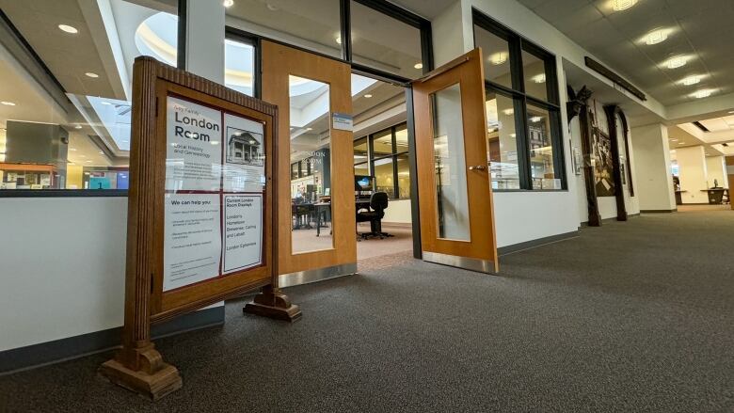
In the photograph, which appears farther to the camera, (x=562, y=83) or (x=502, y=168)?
(x=562, y=83)

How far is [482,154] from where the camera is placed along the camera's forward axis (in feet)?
9.34

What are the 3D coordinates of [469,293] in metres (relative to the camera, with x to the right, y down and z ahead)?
(0.81, 0.69, 2.24)

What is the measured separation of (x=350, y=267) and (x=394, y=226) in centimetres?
658

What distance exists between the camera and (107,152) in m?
1.75

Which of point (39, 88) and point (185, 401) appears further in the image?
point (39, 88)

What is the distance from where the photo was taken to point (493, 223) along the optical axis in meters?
2.75

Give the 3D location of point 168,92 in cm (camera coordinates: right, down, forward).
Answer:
(-97, -56, 138)

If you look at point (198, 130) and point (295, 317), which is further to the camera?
point (295, 317)

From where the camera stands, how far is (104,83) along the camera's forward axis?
239 centimetres

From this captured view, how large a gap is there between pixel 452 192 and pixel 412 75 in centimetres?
350

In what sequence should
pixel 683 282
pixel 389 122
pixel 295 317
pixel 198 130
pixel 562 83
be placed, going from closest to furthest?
pixel 198 130 < pixel 295 317 < pixel 683 282 < pixel 562 83 < pixel 389 122

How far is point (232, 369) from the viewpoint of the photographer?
4.10 ft

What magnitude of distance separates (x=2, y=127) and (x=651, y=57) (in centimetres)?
1033

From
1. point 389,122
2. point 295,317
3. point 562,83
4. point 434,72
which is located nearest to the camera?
point 295,317

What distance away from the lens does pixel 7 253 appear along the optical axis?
4.31 ft

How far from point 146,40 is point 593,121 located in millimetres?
9377

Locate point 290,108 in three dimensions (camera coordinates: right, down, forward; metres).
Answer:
(-0.76, -0.97, 2.79)

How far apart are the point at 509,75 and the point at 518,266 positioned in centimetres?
320

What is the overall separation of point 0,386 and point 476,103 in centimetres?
367

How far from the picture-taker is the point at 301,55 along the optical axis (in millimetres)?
2754

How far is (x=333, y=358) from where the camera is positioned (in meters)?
1.30

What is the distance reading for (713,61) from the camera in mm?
6660
